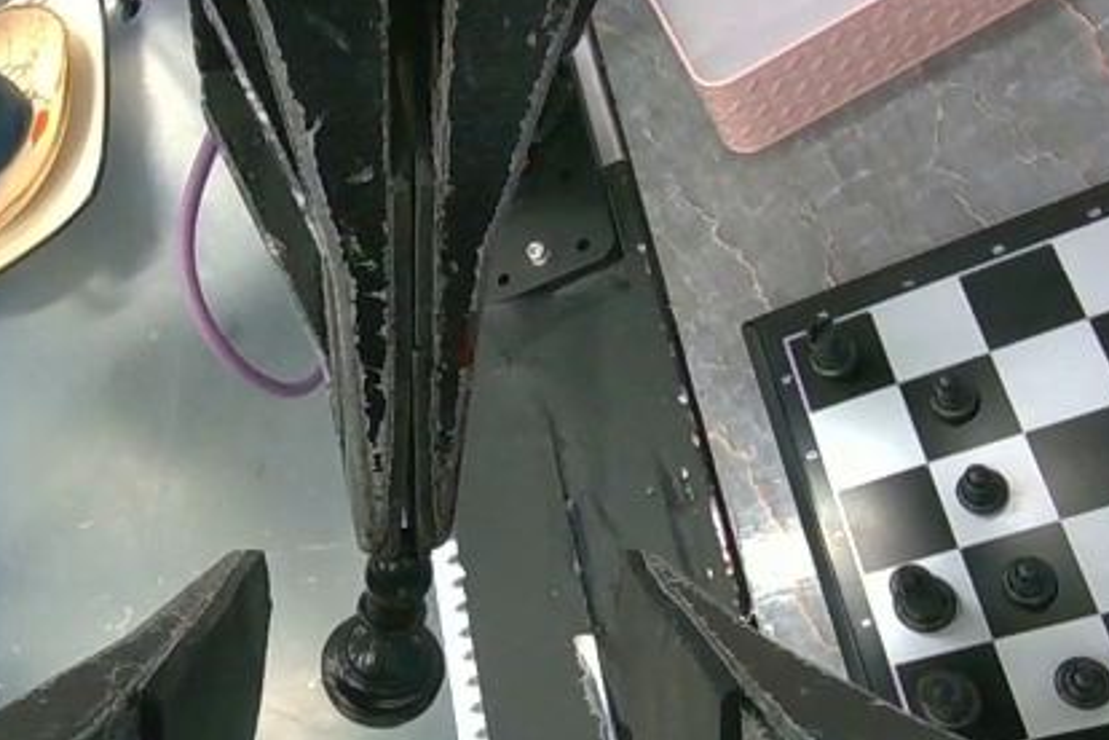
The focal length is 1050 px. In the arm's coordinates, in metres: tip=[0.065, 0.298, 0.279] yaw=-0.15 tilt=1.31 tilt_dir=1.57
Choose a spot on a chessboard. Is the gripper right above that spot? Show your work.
Chessboard: at (1043, 427)
Going straight down, the gripper lands at: (437, 572)
Error right in the image ≈ 0.091 m
Error up in the image ≈ 0.093 m
Image right, in the arm's axes = (cos(yaw), sin(yaw)) = (cos(-0.15), sin(-0.15)) = (0.989, -0.149)
Image up, in the arm's axes = (-sin(yaw), cos(yaw)) = (0.149, 0.989)
Move = error right · image right + error up · image up = 0.091 · (0.989, -0.149) + 0.093 · (0.149, 0.989) = (0.104, 0.078) m
Target = tip + move = (0.065, 0.298) + (0.104, 0.078) = (0.169, 0.376) m
Length of the move = √(0.104² + 0.078²) = 0.130 m
Lined up (within 0.02 m)? 0.130 ≥ 0.02, so no
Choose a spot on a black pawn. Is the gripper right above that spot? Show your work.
Black pawn: at (925, 601)
Going straight down, the gripper lands at: (437, 572)
Error right in the image ≈ 0.046 m
Error up in the image ≈ 0.036 m, after correcting for the viewing angle (in raw pixels, the point is below the landing spot)
Image right, in the arm's axes = (cos(yaw), sin(yaw)) = (cos(-0.15), sin(-0.15)) = (0.989, -0.149)
Image up, in the arm's axes = (-sin(yaw), cos(yaw)) = (0.149, 0.989)
Move = error right · image right + error up · image up = 0.046 · (0.989, -0.149) + 0.036 · (0.149, 0.989) = (0.051, 0.029) m
Target = tip + move = (0.065, 0.298) + (0.051, 0.029) = (0.116, 0.327) m
Length of the move = √(0.051² + 0.029²) = 0.059 m
Lined up (within 0.02 m)? 0.059 ≥ 0.02, so no
